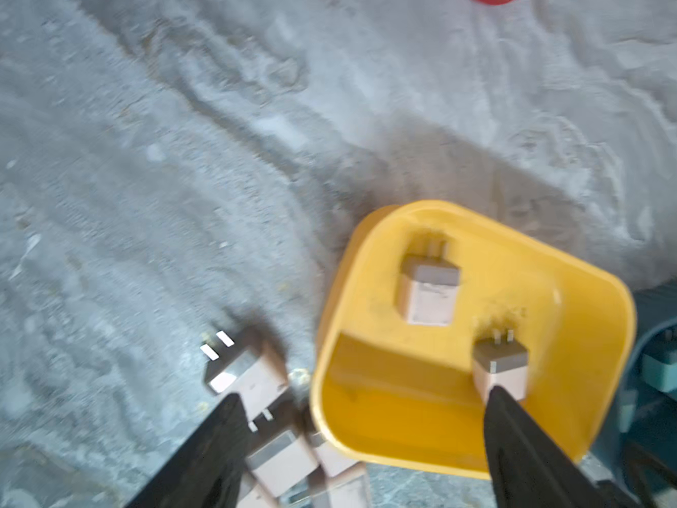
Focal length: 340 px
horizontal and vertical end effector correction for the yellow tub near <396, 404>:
Right: 26 mm, down: 172 mm
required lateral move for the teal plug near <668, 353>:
Right
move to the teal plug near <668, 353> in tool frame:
Right: 307 mm, down: 190 mm, forward: 185 mm
